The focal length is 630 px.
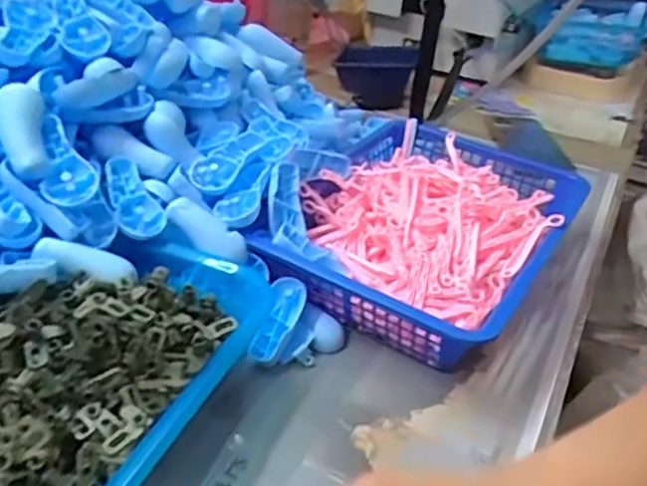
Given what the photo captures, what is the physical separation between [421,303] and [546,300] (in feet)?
0.432

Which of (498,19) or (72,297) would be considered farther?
(498,19)

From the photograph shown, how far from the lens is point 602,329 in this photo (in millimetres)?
1230

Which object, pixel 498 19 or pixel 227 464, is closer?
pixel 227 464

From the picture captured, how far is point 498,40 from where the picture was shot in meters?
0.904

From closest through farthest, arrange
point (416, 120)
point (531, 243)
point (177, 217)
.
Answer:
point (177, 217) → point (531, 243) → point (416, 120)

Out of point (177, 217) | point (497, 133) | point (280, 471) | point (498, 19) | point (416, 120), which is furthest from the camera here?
point (498, 19)

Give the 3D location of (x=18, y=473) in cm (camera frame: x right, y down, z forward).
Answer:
(-15.0, 11.3, 31.0)

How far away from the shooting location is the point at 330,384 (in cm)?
43.4

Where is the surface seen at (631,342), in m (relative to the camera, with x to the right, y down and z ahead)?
(0.590, 0.190, 1.208)

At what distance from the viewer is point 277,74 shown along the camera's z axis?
0.630 m

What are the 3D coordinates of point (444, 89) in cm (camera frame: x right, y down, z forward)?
(19.0, -24.2, 99.0)

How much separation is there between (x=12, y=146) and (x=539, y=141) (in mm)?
631

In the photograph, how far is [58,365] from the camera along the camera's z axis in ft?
1.162

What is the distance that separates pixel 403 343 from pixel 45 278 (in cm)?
24.5

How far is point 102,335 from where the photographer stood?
1.175 ft

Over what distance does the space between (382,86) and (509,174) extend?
0.313 meters

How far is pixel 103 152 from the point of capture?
486 mm

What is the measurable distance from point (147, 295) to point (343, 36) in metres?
0.683

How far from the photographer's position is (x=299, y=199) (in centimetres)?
50.2

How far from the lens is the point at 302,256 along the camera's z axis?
46.5 cm

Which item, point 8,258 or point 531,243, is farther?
point 531,243

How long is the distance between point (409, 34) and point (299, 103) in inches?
18.10
